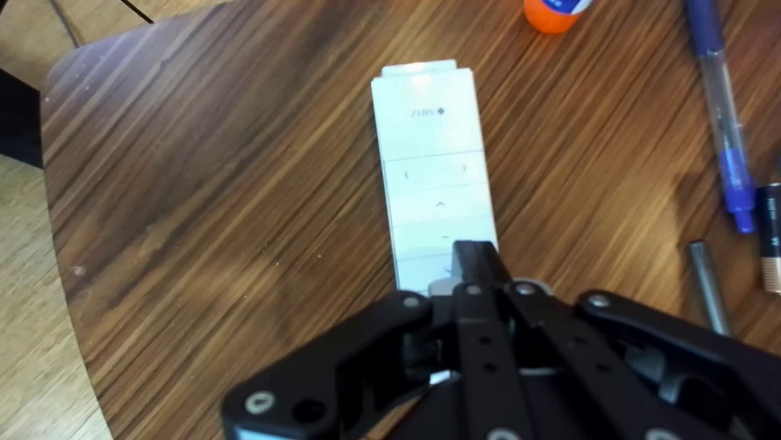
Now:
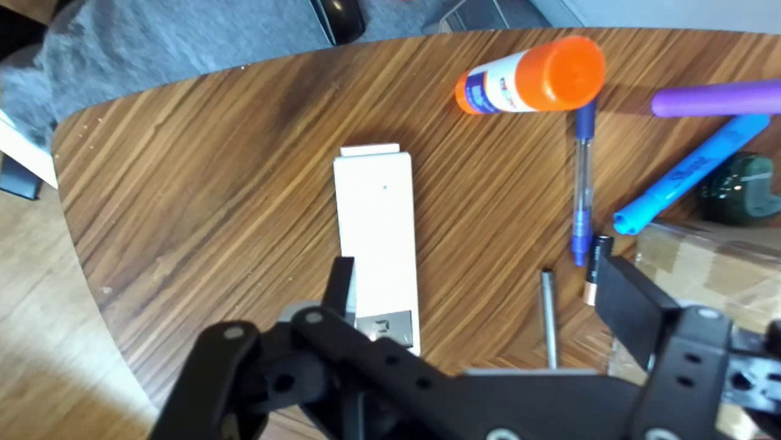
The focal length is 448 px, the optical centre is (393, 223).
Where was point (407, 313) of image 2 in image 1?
hidden
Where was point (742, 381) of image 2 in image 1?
on the gripper
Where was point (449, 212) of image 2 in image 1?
[535, 160]
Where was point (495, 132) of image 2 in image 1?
[584, 54]
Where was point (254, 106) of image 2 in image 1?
[277, 35]
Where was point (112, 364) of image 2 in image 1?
out of view
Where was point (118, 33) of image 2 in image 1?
hidden
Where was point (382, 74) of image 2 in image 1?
out of view
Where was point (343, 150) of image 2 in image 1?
[384, 70]
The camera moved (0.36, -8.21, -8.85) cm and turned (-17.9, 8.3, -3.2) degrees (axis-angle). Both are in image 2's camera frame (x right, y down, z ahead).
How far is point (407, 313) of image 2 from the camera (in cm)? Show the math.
In image 1: hidden, so can't triangulate
Depth ≈ 27.5 cm
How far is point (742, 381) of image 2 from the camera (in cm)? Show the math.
In image 1: it moves with the camera, so can't triangulate
Depth ≈ 11.3 cm
